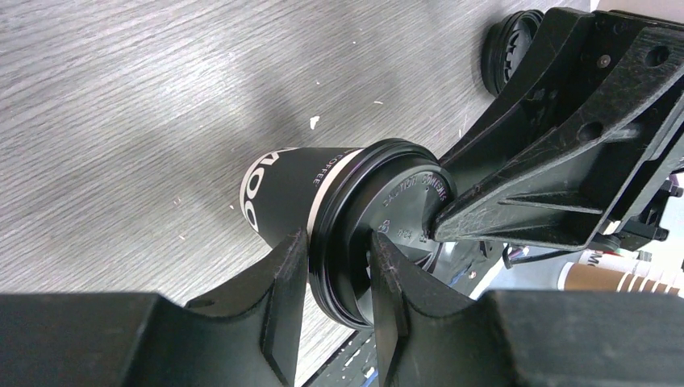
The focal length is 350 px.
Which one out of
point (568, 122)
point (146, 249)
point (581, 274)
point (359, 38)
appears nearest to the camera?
point (568, 122)

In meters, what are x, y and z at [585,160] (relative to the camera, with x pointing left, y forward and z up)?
(-0.114, 0.161, 0.016)

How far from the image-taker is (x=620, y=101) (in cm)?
13.6

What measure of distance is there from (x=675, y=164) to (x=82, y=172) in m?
0.278

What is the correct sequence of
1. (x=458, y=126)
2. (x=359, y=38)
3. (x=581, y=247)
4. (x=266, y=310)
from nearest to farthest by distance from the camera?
(x=266, y=310)
(x=581, y=247)
(x=359, y=38)
(x=458, y=126)

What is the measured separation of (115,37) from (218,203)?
0.333 feet

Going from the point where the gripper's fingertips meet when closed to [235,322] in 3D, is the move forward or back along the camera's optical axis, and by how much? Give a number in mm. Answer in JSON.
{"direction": "back", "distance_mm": 100}

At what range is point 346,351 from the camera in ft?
1.057

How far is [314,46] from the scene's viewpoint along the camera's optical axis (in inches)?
9.39

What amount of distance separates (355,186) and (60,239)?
5.94 inches

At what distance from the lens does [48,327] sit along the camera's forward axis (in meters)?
0.032

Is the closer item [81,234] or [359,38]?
[81,234]

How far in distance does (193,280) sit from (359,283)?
0.127 metres

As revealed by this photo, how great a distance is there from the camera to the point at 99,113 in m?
0.171

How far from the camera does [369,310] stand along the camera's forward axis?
0.150 m

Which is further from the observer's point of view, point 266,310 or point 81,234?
point 81,234

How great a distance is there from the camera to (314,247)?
0.140 meters

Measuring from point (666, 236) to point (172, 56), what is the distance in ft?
1.457

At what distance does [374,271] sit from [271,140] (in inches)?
5.56

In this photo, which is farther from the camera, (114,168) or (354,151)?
(114,168)

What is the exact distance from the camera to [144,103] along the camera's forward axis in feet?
0.598

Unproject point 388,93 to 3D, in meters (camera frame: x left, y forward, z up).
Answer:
(-0.039, 0.290, 0.085)

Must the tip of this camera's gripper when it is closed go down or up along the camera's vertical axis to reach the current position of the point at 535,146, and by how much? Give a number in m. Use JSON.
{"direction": "up", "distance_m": 0.040}

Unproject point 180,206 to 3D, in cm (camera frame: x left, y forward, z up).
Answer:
(9.5, 20.4, -0.7)

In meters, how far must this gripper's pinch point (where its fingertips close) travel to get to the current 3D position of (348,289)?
0.022

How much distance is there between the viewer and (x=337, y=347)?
12.39 inches

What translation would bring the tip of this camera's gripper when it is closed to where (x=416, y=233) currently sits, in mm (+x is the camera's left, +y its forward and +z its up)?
(-37, 14, 0)
